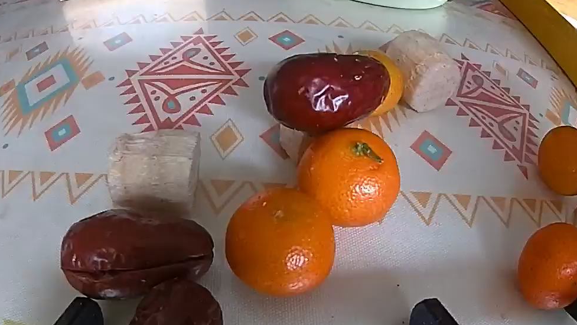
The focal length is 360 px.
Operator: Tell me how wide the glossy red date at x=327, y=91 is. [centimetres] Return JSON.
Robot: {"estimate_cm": 2.8}
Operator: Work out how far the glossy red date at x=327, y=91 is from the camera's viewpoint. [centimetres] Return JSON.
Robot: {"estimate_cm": 11.8}
